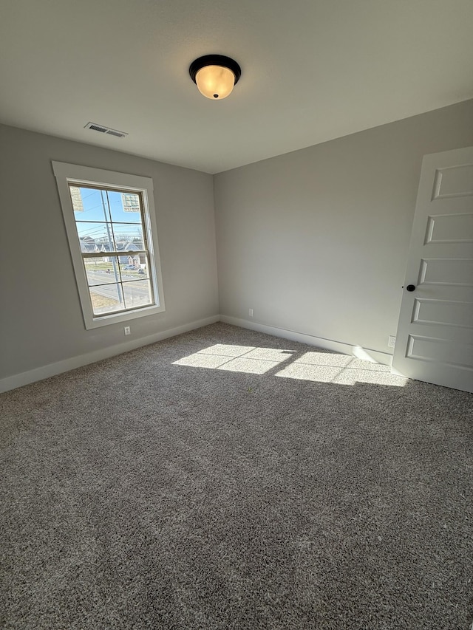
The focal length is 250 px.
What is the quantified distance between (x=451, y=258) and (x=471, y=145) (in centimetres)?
95

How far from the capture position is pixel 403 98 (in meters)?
2.08

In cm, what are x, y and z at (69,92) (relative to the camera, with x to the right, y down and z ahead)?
(-124, -165, 189)

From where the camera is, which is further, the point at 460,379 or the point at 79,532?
the point at 460,379

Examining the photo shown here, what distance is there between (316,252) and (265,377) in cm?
175

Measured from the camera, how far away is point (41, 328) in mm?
2803

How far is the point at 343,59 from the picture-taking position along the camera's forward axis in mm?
1609

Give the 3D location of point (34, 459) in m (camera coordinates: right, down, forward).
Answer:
(-1.45, 1.03, 1.82)

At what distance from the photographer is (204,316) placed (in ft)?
15.0

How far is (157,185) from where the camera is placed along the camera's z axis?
3527 mm

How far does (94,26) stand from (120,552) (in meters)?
2.69

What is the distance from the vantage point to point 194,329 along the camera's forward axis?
4.41m

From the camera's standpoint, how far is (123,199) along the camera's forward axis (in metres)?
3.33

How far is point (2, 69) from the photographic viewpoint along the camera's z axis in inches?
63.3

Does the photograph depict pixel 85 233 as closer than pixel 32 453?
No

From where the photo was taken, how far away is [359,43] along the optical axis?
1485mm

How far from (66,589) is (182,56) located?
2.85 m

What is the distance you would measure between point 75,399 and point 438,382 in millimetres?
3652

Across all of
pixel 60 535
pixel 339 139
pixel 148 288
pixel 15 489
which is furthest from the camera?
pixel 148 288

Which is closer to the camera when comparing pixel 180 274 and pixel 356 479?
pixel 356 479

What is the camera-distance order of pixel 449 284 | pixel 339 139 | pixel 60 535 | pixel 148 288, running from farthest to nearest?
1. pixel 148 288
2. pixel 339 139
3. pixel 449 284
4. pixel 60 535

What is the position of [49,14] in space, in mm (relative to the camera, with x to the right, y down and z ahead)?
(-921, -1485, 1256)

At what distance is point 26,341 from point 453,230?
171 inches
